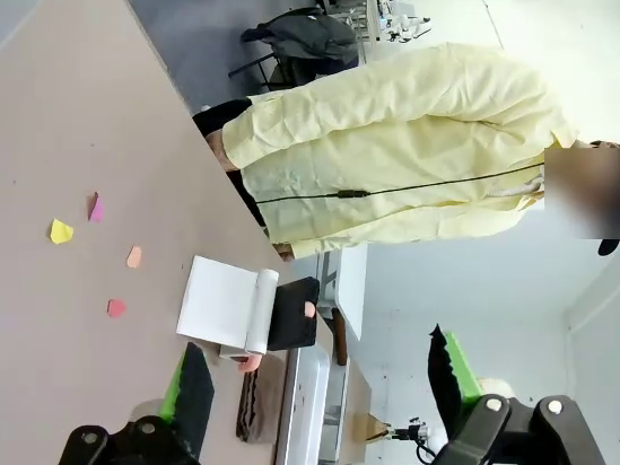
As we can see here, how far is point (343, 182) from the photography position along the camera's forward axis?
0.800m

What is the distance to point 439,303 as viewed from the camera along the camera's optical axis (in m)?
3.944

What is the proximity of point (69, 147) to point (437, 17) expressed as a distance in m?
3.002

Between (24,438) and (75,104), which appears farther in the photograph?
(75,104)

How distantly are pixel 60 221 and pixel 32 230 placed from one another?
0.032m

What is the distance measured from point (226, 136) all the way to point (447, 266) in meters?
3.078

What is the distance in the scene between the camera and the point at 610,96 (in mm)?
2487

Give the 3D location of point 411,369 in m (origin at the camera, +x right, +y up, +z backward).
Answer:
(1.018, -1.371, -3.838)

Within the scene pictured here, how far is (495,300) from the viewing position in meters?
3.629

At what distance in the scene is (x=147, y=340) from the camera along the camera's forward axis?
40.5 cm

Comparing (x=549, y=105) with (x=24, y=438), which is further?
(x=549, y=105)

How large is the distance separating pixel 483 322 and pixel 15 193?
13.888 ft

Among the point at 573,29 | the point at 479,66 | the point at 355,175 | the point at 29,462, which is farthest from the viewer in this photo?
the point at 573,29

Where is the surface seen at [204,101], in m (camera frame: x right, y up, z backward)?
(-0.601, 0.755, -2.202)

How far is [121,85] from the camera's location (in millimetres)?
362

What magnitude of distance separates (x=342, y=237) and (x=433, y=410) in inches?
131.76

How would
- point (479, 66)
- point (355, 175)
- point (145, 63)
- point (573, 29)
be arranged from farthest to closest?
point (573, 29) → point (355, 175) → point (479, 66) → point (145, 63)

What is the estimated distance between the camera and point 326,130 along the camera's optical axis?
71.5 cm

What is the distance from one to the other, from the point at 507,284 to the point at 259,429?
10.918ft

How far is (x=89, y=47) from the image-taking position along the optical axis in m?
0.313

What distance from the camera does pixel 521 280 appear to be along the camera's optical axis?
3279 mm

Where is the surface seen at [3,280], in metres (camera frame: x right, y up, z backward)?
(-0.223, -0.033, -0.237)
